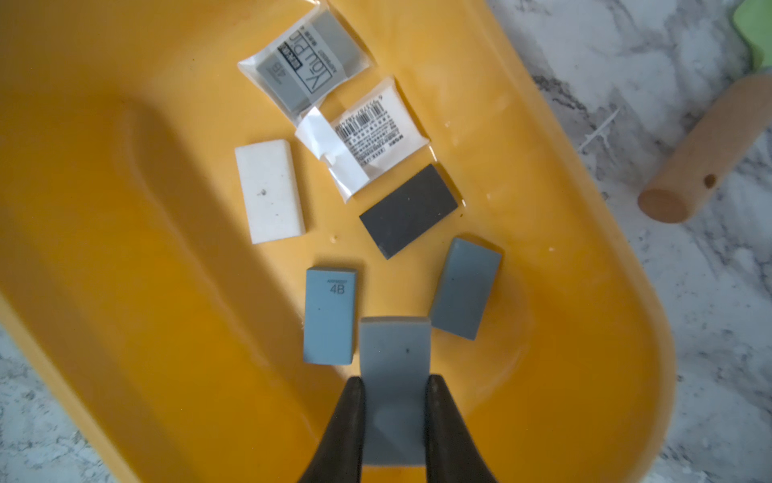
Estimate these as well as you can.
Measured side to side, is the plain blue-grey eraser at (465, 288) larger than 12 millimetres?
yes

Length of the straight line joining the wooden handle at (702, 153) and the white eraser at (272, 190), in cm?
20.7 centimetres

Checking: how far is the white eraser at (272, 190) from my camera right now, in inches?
5.2 inches

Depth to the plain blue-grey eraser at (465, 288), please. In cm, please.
14.1 centimetres

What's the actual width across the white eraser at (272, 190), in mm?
26 millimetres

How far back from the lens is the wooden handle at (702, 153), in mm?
128 millimetres

